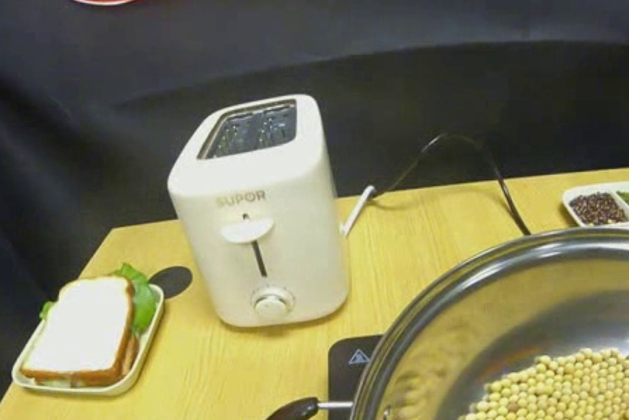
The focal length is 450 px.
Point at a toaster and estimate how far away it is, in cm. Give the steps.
Pixel: (262, 212)
Endpoints: (185, 231), (337, 201)
Span in the image = sqrt((337 - 185)^2 + (231 - 201)^2) = 155 px
True span: about 10.8 cm
Distance from the camera = focal length * true span / span in the image = 450 * 10.8 / 155 = 31.4 cm
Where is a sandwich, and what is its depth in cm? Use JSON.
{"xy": [85, 331], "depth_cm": 33.8}
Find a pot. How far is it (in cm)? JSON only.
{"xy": [593, 417], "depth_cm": 18.1}
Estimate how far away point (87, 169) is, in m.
0.567
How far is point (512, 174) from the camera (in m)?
0.557
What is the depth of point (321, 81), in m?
0.501
